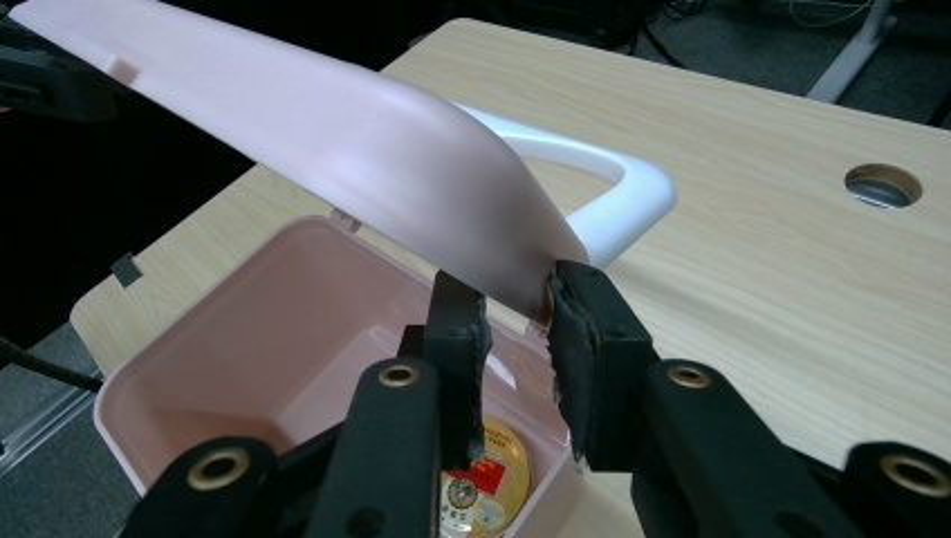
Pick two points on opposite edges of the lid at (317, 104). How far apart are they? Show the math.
Physical span ≈ 2.2 cm
Endpoints: (278, 172), (341, 63)
Apparent span = √((341 − 278)² + (172 − 63)²) = 126 px
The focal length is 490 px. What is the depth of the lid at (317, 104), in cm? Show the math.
Depth = focal length × physical span / apparent span = 490 × 2.2 / 126 = 8.6 cm
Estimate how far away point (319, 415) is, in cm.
35.7
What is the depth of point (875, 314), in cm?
32.2
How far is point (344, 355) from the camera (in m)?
0.383
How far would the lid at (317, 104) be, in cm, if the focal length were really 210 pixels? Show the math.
Depth = focal length × physical span / apparent span = 210 × 2.2 / 126 = 3.7 cm
